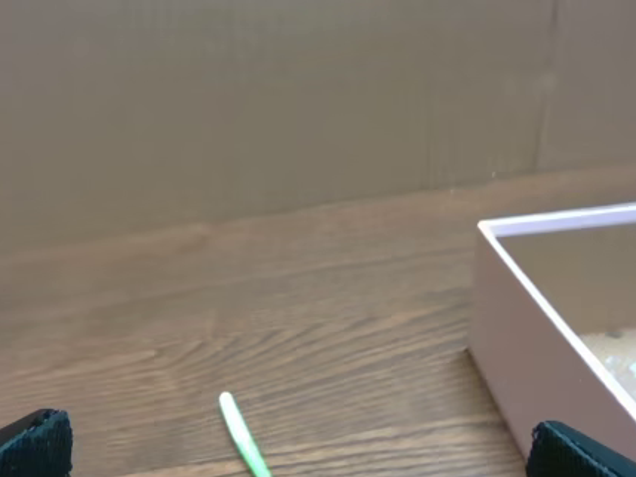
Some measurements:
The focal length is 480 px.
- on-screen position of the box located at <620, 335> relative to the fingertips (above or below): above
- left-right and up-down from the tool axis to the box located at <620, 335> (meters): 0.235 right / 0.125 down
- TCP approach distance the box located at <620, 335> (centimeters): 22.1
